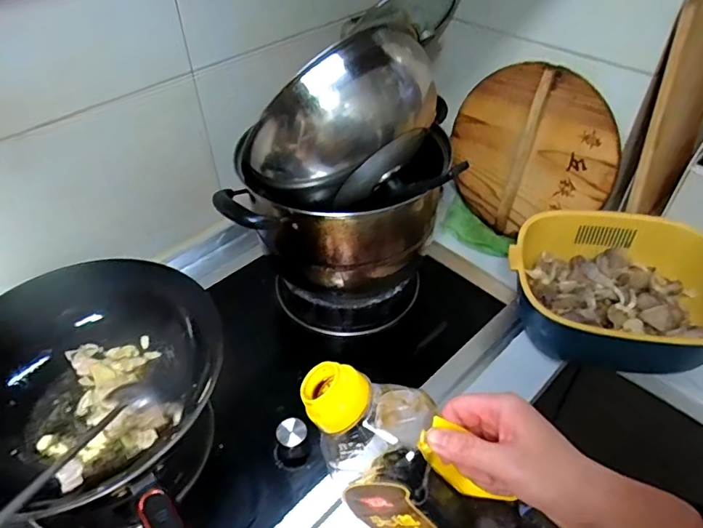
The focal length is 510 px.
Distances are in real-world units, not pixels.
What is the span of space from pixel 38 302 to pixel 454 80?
81.3 centimetres

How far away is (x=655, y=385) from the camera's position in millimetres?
768

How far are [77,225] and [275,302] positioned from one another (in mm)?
369

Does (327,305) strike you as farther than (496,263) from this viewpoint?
No

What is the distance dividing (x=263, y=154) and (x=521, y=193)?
51.7 centimetres

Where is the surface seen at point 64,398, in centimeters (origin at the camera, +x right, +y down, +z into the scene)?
(-36.4, 17.1, 64.2)

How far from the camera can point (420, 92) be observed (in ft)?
2.080

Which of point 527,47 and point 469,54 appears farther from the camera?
point 469,54

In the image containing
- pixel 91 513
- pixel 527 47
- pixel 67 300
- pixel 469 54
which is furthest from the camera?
pixel 469 54

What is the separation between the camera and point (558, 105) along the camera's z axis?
825 millimetres

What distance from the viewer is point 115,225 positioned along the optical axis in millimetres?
912

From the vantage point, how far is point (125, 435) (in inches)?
23.43

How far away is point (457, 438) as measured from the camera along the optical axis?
357mm

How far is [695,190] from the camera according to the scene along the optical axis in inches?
30.38

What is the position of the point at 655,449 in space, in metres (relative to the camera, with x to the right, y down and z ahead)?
(0.486, 0.296, 0.808)

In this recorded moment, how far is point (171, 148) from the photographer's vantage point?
2.929 feet

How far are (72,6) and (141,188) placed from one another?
297mm

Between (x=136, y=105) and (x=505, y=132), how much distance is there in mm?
635

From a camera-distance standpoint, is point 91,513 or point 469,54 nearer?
point 91,513

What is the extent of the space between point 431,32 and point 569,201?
15.35 inches

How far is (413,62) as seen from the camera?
0.626 meters

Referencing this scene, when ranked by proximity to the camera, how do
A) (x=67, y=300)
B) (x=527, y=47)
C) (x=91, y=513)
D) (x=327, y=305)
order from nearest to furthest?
(x=91, y=513) < (x=67, y=300) < (x=327, y=305) < (x=527, y=47)

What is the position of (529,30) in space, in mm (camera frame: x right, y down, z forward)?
(313, -408, 886)
